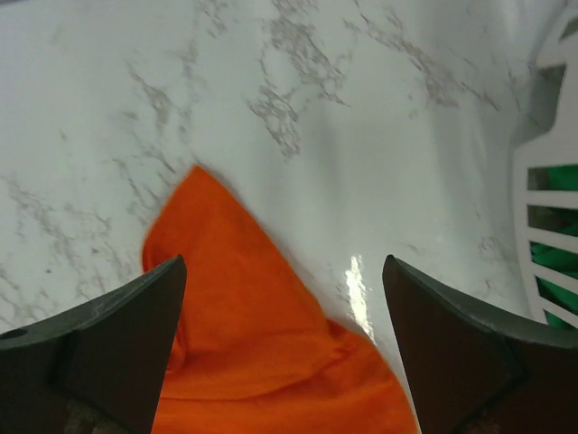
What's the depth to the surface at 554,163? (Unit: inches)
7.2 inches
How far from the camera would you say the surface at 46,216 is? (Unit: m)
0.245 meters
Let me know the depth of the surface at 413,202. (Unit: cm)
24.2 centimeters
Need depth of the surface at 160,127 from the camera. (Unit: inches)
9.4 inches
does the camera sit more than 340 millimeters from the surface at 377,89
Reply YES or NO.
NO
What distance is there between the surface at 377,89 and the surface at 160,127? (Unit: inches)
5.9 inches
